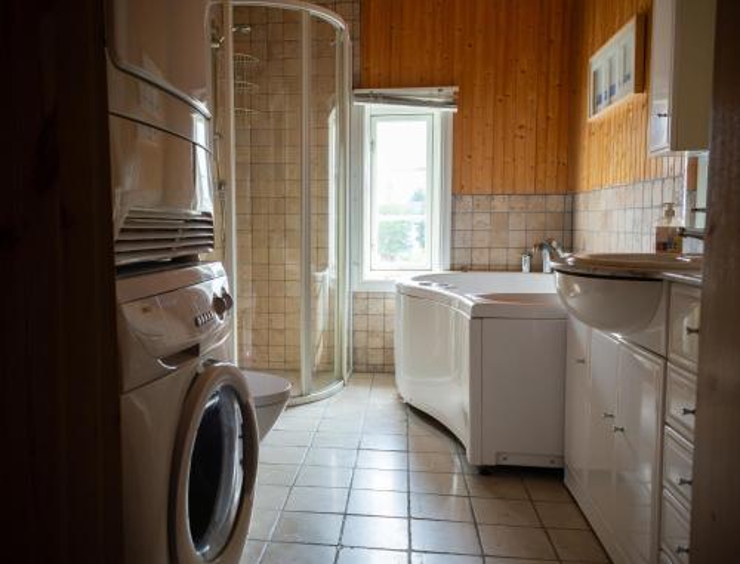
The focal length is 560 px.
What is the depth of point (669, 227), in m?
2.205
